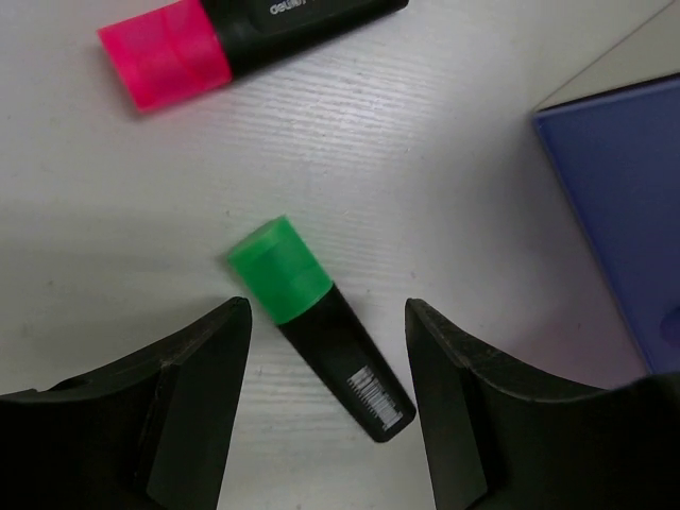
Depth estimate for the green-capped highlighter at (324,335), please. I need it in inches. Leave out the unit.
Answer: 6.3
For this image, determine the depth of the desk at (128,213). I need it in inches. Leave out the unit.
Answer: 5.7
Where along the depth axis is the surface at (102,239), counting from the camera (inches)? Leave out the unit.
Answer: 5.7
Which is nearer to the camera, would you say: the surface at (435,226) or the surface at (48,103)?
Answer: surface at (48,103)
The surface at (355,128) is less than 5 inches from camera, true? Return a boolean.
Answer: false
Along the viewing direction, how far away is the surface at (265,134) (inches)? Leave out the unit.
Answer: 6.0
What's the z-distance of the surface at (340,228) from the camera (inches)? Leave out the unit.
Answer: 6.6
